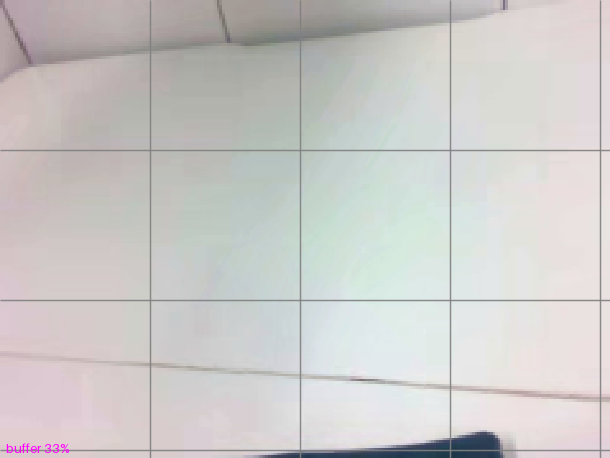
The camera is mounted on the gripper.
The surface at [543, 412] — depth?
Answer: Approx. 30.1 centimeters
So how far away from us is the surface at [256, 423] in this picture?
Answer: Approx. 33.1 centimeters
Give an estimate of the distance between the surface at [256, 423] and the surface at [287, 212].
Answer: Approx. 21.1 centimeters
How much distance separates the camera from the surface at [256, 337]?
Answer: Approx. 38.7 centimeters
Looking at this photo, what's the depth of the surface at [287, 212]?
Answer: Approx. 50.0 centimeters
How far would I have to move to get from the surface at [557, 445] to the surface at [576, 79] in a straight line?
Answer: Approx. 40.9 centimeters
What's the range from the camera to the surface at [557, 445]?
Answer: Approx. 28.6 centimeters
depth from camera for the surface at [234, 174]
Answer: Approx. 57.0 centimeters
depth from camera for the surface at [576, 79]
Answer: Approx. 57.4 centimeters
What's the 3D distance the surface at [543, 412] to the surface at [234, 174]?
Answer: Approx. 36.5 centimeters
